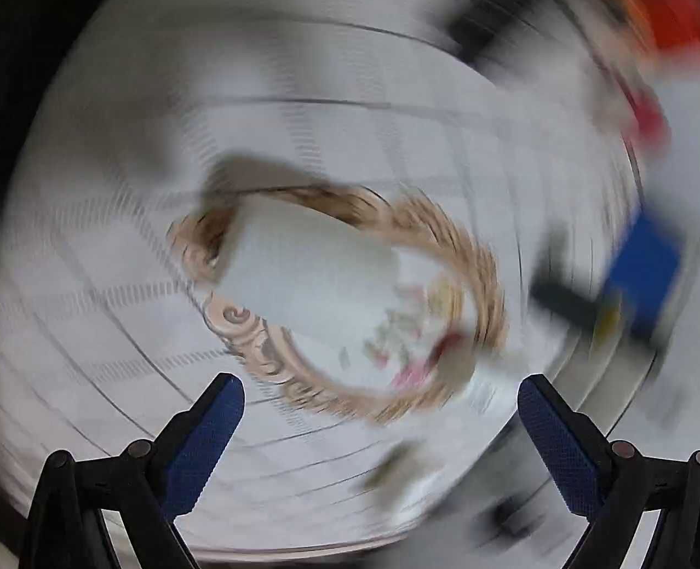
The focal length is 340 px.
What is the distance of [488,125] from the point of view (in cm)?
28.9

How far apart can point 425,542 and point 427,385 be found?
2.567 meters

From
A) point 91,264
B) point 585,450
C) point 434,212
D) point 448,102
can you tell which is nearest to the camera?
point 585,450

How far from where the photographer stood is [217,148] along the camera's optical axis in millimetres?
212

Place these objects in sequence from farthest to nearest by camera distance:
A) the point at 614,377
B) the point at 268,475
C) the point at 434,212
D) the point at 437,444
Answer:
the point at 614,377, the point at 437,444, the point at 268,475, the point at 434,212

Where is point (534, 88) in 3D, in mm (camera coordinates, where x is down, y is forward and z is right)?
(-222, 290, 203)

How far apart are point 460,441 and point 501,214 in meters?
0.394

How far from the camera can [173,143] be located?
197 mm

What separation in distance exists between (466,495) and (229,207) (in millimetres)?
2564

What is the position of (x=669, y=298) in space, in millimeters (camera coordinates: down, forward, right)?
(50, 698, 990)

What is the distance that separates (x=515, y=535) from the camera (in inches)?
52.79

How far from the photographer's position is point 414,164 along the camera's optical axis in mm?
277

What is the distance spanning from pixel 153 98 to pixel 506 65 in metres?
0.324

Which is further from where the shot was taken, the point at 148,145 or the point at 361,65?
the point at 361,65

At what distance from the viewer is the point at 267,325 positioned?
0.932ft

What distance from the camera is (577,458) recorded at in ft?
0.207

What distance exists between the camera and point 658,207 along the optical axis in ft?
2.392

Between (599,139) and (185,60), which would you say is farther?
(599,139)

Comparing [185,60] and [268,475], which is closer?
[185,60]

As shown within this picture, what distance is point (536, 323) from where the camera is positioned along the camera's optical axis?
46.2cm

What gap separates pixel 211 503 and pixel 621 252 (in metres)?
1.145

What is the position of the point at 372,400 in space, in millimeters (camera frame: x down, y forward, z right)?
(134, 375, 24)

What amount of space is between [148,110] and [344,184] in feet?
0.538
